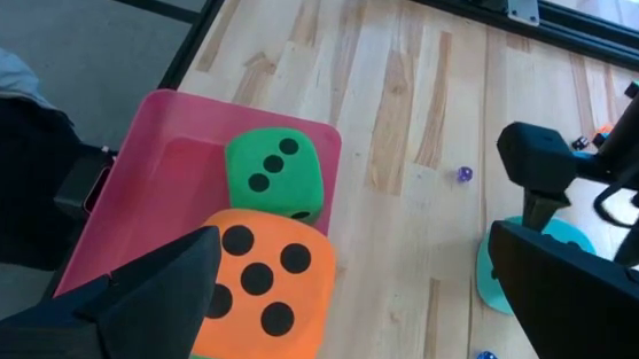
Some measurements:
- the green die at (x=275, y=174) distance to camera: 31.1cm.
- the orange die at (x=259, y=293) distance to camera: 19.4cm.
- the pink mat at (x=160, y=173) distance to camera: 38.0cm.
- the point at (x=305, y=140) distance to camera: 33.1cm.
